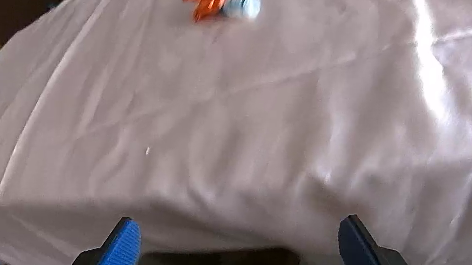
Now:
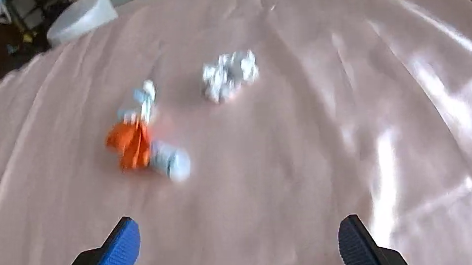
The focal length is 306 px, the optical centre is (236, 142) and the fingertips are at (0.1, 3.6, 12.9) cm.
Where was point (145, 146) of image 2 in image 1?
out of view
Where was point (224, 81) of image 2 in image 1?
out of view
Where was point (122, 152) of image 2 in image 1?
out of view
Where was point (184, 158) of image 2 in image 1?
out of view
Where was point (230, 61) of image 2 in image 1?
out of view
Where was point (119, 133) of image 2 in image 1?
out of view
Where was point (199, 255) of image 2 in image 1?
[268, 59]
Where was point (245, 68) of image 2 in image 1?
out of view
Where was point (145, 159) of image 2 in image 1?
[220, 3]
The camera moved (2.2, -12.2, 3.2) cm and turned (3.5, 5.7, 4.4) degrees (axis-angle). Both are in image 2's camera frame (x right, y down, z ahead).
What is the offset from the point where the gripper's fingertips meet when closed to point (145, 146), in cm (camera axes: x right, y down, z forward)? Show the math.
Match in image 1: out of view, so can't triangulate
Depth by eye ≈ 23.2 cm
Right of the camera ≈ -7.1 cm
Down from the camera ≈ 0.3 cm
Offset = (right, down, depth) − fingertips = (-7.1, 0.3, 23.2) − (0.1, 3.6, 12.9) = (-7.2, -3.3, 10.3) cm
Between the fingers? no
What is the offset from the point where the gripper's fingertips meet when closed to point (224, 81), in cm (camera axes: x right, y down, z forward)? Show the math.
Match in image 1: out of view, so can't triangulate
Depth by eye ≈ 25.2 cm
Right of the camera ≈ -1.0 cm
Down from the camera ≈ -5.2 cm
Offset = (right, down, depth) − fingertips = (-1.0, -5.2, 25.2) − (0.1, 3.6, 12.9) = (-1.1, -8.8, 12.3) cm
Between the fingers? no
